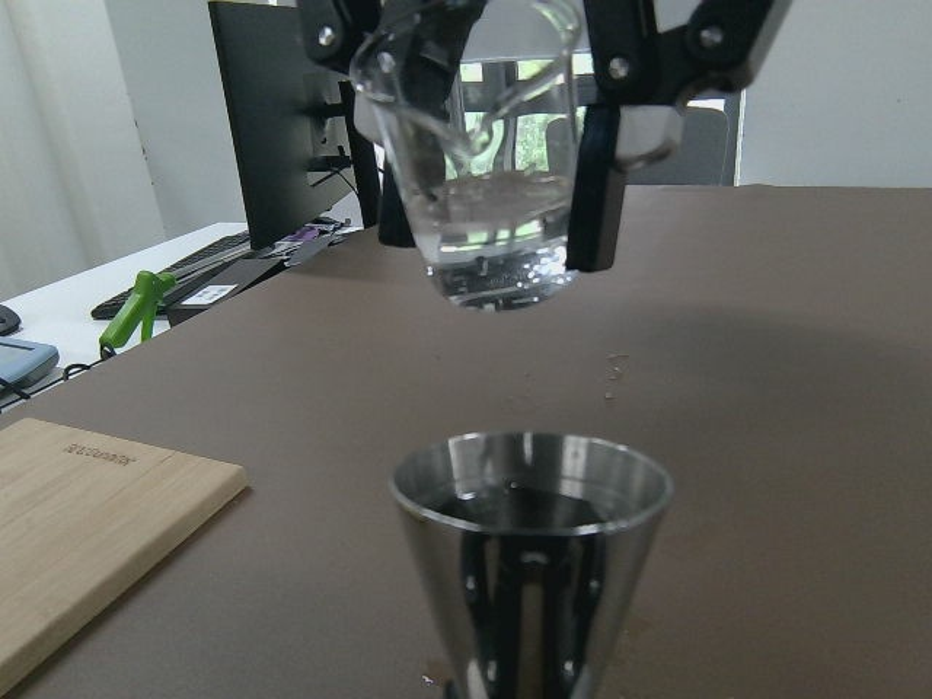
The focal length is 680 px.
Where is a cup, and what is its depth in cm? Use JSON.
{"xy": [463, 80], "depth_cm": 13.9}
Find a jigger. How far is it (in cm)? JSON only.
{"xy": [522, 607], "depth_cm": 20.5}
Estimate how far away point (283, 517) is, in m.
0.447
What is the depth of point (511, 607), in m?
0.206
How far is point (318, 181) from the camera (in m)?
1.126
